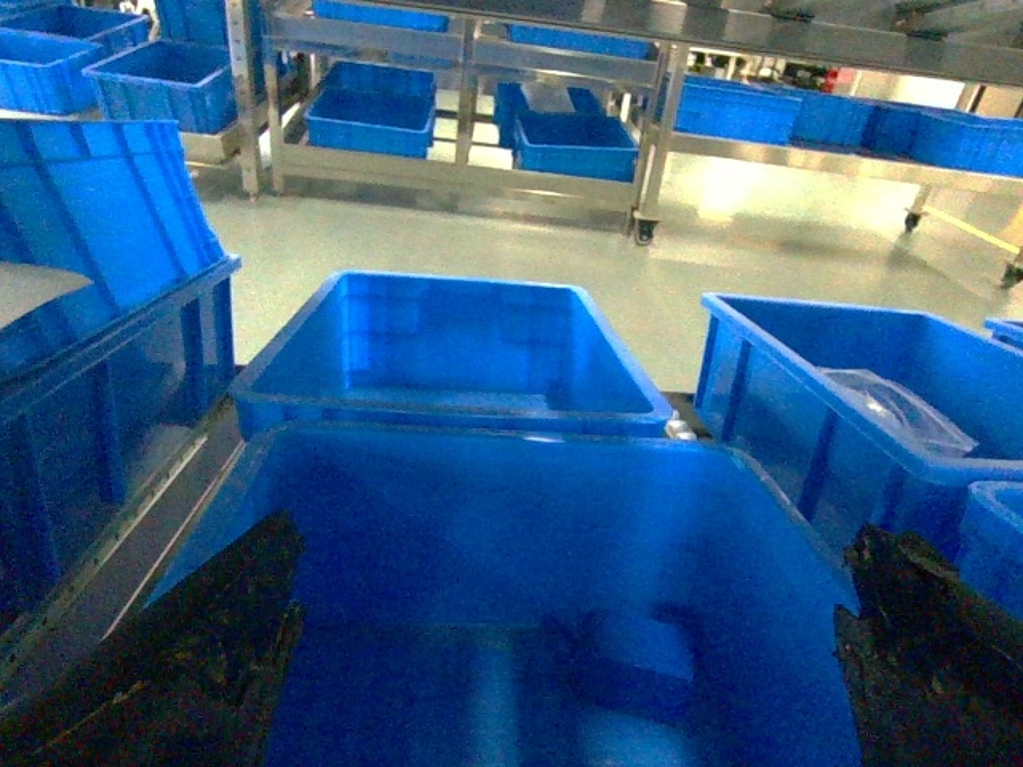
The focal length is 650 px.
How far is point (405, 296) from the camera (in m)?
0.840
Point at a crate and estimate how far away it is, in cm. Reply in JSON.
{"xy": [381, 347], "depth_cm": 86.0}
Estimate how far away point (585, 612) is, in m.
0.480
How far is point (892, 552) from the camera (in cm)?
8.9
